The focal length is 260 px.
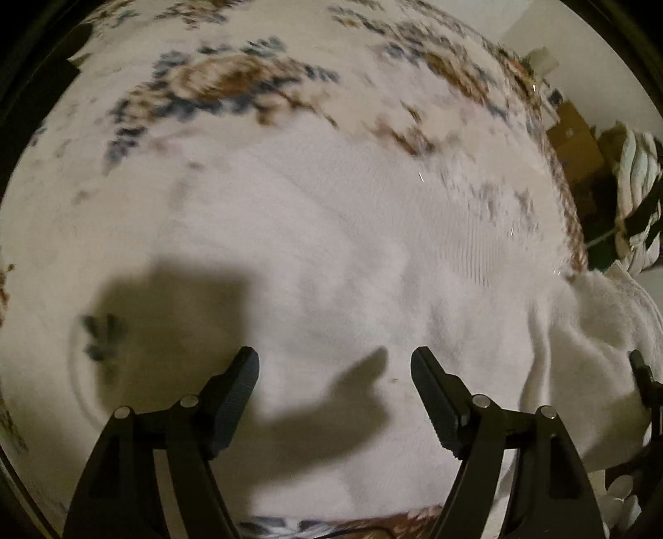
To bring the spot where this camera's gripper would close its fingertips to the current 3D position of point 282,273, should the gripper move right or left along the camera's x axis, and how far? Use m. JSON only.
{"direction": "left", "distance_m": 0.031}

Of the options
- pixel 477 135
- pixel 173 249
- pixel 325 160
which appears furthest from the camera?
pixel 477 135

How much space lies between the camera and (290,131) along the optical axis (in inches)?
6.74

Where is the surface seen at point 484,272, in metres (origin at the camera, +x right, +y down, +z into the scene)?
(0.134, -0.008, 0.197)

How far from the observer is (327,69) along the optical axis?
203 millimetres

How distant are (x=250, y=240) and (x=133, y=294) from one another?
0.088 meters

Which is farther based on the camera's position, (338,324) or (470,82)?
(470,82)

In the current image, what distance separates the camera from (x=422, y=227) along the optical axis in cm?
18.2

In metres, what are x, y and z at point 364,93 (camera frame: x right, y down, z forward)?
(0.033, -0.192, 0.207)

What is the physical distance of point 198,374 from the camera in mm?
129

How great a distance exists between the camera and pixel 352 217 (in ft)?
0.559

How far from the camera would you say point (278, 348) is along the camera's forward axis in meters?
0.149

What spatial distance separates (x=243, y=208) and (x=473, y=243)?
185mm

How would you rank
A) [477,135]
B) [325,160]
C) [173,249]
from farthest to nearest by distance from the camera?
[477,135]
[325,160]
[173,249]

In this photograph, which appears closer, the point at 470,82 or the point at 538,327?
the point at 538,327

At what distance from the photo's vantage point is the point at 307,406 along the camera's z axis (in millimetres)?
147

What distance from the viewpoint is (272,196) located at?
0.523 ft

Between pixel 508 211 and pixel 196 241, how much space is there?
0.297 meters

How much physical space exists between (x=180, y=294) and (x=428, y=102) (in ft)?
1.058

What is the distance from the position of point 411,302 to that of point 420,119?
0.647ft

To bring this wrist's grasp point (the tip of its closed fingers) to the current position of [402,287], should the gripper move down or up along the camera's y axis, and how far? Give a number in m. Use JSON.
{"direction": "up", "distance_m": 0.030}

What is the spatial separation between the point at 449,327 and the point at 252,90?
0.262 meters

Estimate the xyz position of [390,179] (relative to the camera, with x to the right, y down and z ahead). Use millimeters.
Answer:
(45, -79, 184)

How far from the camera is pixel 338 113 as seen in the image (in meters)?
0.189

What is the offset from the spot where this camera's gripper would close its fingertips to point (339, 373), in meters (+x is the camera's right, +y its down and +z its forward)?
(0.004, 0.025, 0.025)

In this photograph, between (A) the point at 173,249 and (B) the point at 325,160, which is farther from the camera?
(B) the point at 325,160

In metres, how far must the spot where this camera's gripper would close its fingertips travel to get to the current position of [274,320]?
0.042
